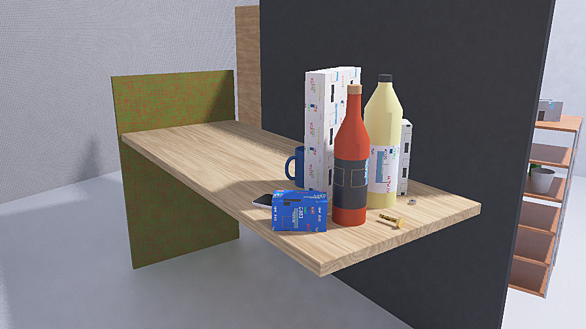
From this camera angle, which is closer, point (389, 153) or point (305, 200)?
point (305, 200)

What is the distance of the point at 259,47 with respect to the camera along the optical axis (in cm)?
239.2

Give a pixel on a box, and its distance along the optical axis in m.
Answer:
(324,123), 1.031 m

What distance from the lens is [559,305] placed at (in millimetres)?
1732

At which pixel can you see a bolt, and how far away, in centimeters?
(397,222), 95.6 centimeters

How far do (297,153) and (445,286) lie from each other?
2.279ft

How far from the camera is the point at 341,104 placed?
1.091 m

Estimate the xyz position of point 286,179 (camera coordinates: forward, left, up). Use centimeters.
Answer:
(126.8, 1.9, -4.4)

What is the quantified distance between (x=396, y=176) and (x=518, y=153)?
0.371m

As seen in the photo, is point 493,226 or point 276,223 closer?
point 276,223

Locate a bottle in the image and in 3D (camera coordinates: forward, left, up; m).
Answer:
(383, 143), at (1.022, -0.207, 0.047)

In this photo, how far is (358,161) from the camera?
93.0 cm

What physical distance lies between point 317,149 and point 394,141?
0.178 meters

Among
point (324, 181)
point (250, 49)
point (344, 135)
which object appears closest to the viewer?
point (344, 135)

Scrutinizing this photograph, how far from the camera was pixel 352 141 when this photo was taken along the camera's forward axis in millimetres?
918

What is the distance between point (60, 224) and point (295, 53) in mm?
1594

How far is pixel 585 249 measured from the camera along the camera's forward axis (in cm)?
217.2

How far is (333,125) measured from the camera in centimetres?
107.2

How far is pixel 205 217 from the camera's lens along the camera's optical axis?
2.127m

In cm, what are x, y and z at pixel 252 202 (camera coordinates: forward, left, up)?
(108.5, 9.7, -9.1)
